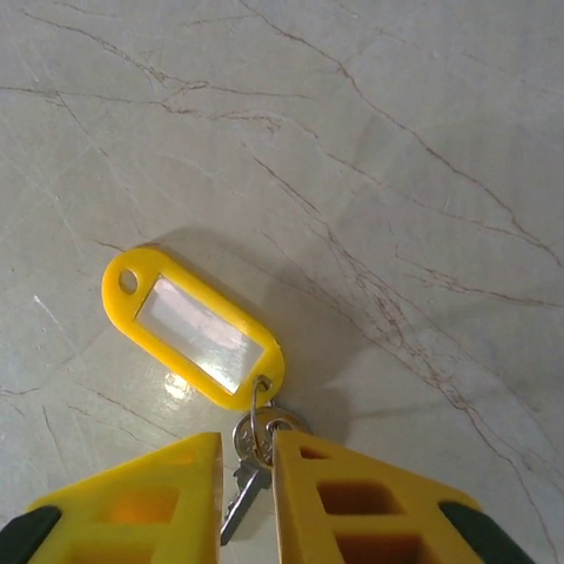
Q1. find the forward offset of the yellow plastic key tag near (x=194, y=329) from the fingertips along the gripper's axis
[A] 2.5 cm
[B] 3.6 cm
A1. A

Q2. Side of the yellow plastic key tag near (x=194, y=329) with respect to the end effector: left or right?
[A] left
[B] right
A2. A

